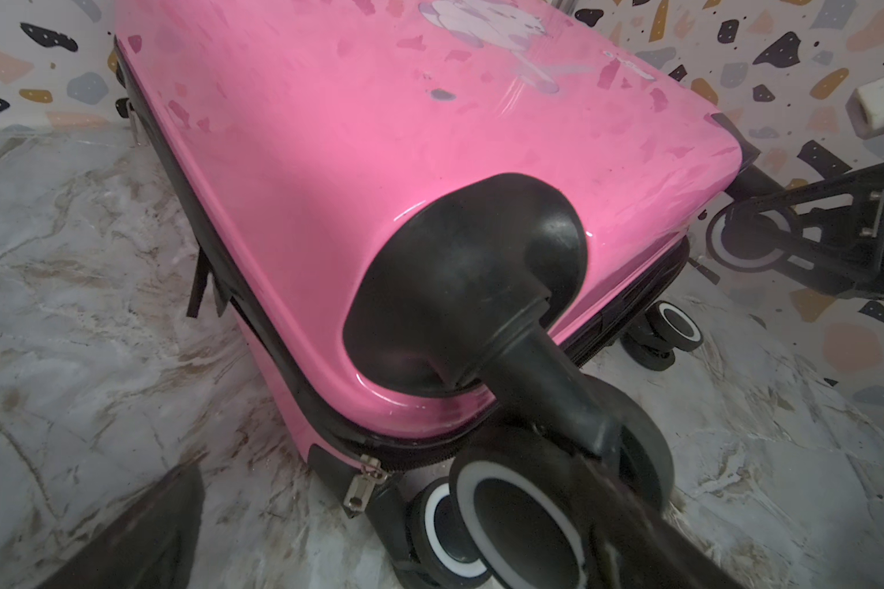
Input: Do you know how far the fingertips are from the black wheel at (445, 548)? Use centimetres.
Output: around 16.1 cm
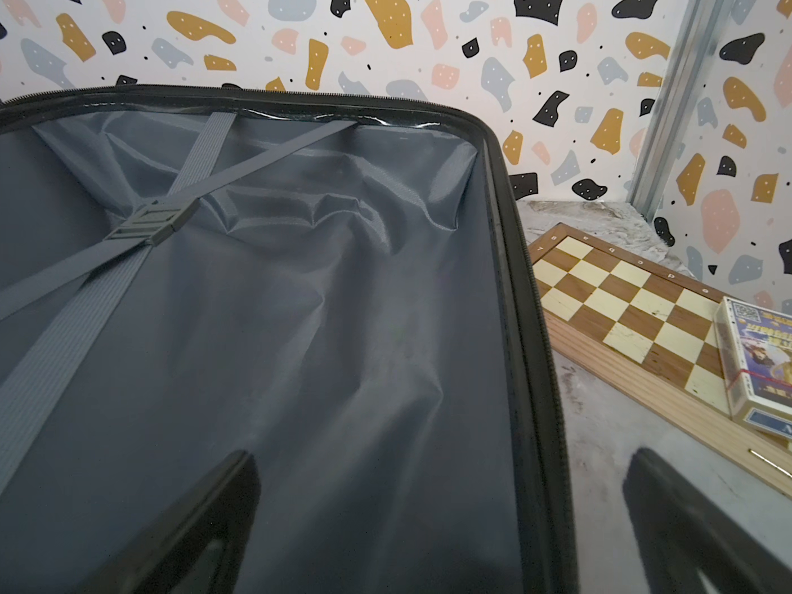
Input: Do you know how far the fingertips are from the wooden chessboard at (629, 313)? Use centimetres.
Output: around 21.9 cm
